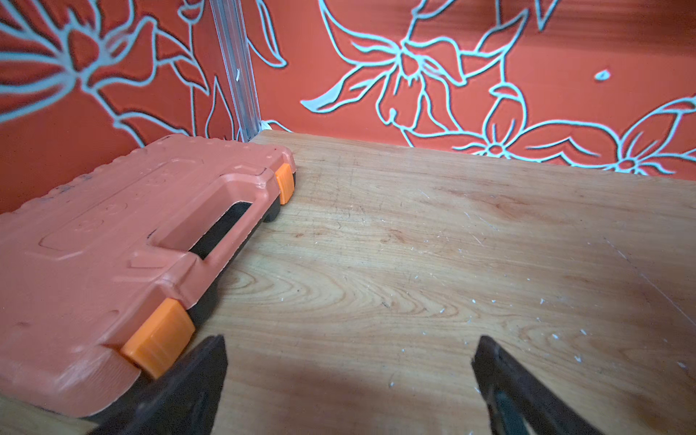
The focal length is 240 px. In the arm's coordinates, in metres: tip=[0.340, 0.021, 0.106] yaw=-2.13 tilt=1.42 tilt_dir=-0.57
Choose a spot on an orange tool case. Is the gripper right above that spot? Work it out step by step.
Orange tool case: at (117, 251)
Going straight down, the gripper lands at: (346, 431)
Gap right in the image ≈ -0.172 m
Gap up in the image ≈ 0.082 m
Image right, in the arm's axes = (cos(yaw), sin(yaw)) = (cos(-2.13), sin(-2.13)) = (-0.531, -0.848)
Image up, in the arm's axes = (-sin(yaw), cos(yaw)) = (0.848, -0.531)
Move = gap right × image right + gap up × image up = -0.172 × (-0.531, -0.848) + 0.082 × (0.848, -0.531) = (0.161, 0.102) m
New position = tip + move = (0.340, 0.021) + (0.161, 0.102) = (0.501, 0.123) m
Length of the move = √(0.161² + 0.102²) = 0.191 m
Lined up (within 0.02 m)? 0.191 ≥ 0.02, so no
